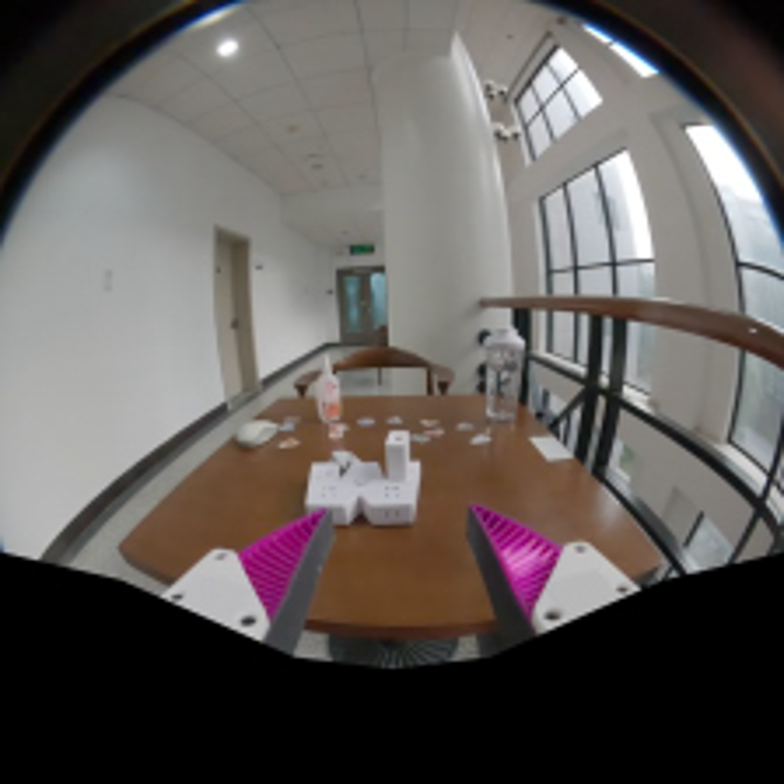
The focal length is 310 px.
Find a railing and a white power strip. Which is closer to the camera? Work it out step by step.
Railing: at (586, 446), depth ≈ 67.8 cm
White power strip: at (348, 488), depth ≈ 37.6 cm
Compare the depths: 37.6 < 67.8
Closer: white power strip
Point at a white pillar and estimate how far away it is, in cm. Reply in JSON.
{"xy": [446, 201], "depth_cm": 148.8}
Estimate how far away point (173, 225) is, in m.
1.855
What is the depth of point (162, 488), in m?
1.634
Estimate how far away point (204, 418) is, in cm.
267.4
